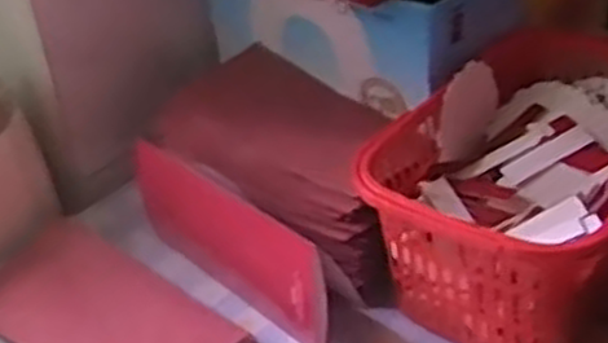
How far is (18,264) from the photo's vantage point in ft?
2.140

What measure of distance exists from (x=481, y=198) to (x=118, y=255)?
0.246 metres

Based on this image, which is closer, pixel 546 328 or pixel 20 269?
pixel 546 328

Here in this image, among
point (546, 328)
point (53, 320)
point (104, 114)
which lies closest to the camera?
point (546, 328)

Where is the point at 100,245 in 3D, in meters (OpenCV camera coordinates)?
(-0.139, 0.050, 0.665)

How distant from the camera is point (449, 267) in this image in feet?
1.770

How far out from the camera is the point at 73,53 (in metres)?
0.694

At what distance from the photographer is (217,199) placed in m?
0.599

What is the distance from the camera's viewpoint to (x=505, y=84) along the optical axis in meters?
0.666

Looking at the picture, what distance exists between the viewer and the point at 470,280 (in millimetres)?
535

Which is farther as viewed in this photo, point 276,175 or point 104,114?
point 104,114

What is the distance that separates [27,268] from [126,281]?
0.070 meters

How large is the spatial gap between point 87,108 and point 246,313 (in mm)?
205

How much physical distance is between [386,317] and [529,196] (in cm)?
11.7

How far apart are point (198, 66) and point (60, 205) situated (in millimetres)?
154

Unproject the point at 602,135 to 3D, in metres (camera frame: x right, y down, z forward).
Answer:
(0.182, -0.022, 0.598)

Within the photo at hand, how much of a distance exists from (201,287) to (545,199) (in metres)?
0.235

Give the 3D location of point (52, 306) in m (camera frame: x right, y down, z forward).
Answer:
(-0.160, 0.086, 0.617)

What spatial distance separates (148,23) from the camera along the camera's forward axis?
732 mm

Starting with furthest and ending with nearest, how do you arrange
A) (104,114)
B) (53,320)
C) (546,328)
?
(104,114) → (53,320) → (546,328)

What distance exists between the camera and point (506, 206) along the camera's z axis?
0.578m

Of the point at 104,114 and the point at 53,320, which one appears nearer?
the point at 53,320

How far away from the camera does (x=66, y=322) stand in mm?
604
